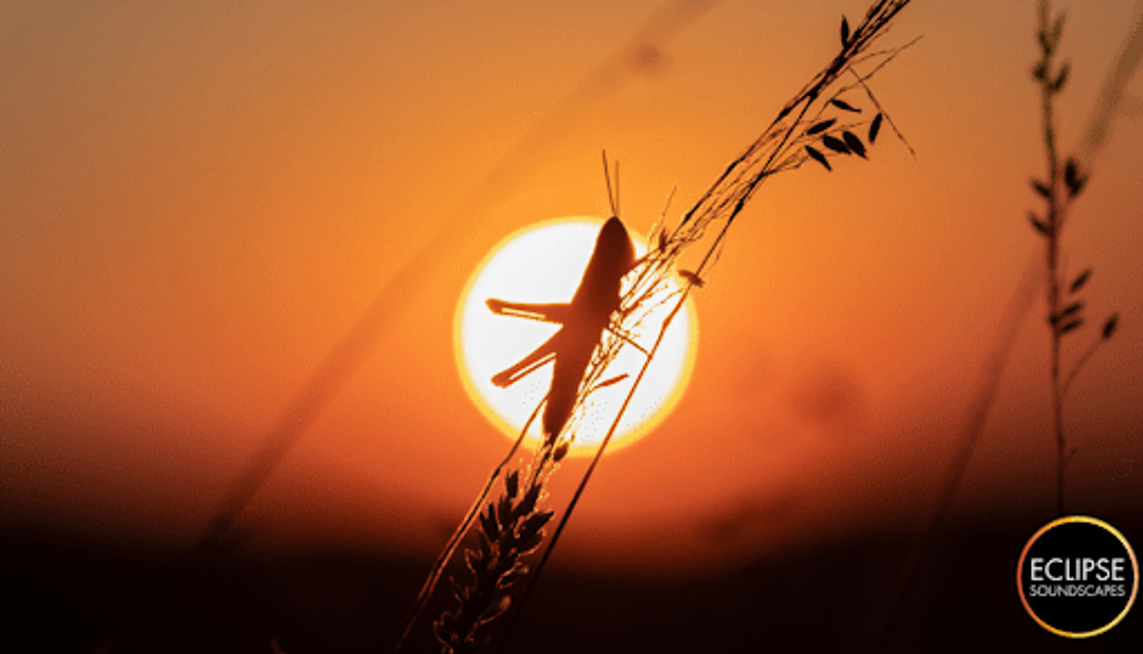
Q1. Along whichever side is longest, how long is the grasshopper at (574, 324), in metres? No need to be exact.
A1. 0.03

